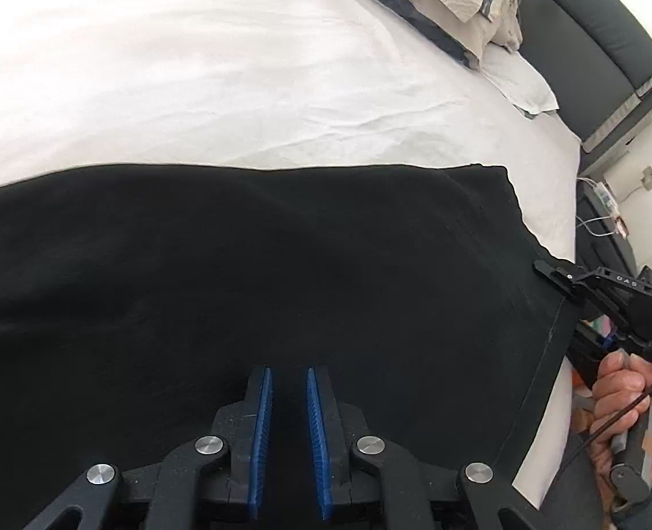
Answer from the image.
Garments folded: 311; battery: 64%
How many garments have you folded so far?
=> 311 garments
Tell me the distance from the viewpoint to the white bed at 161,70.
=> The camera sees the white bed at 161,70 at a depth of 248 mm.
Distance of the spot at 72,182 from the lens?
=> Judging by eye, the spot at 72,182 is 144 mm from the camera.
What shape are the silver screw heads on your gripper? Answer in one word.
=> Round
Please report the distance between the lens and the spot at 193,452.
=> In camera coordinates, the spot at 193,452 has a depth of 70 mm.
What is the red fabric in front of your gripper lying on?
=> The fabric is black, and it's on a bed.
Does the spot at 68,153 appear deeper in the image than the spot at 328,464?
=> yes
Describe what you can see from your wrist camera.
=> A large piece of black fabric is spread over a bed with a white sheet, with my black gripper in front of it. On the right, a hand holds another black device whose tip is at the fabric's edge. Some bedding and a dark headboard are at the top right.
